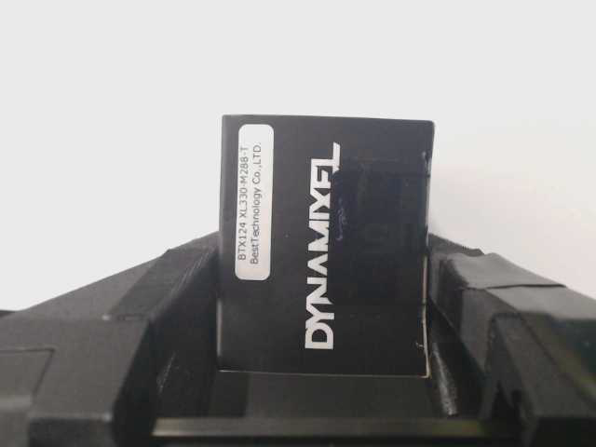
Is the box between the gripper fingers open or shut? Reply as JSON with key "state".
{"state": "shut"}
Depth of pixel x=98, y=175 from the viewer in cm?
Pixel x=98, y=175 sits about 20.1 cm away.
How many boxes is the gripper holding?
There is one box in the gripper.
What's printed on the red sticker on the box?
The sticker is white, not red; it reads "BTX124 XL330-M288-T BestTechnology Co.,LTD."
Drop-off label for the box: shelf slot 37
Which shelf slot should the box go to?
Shelf slot 37
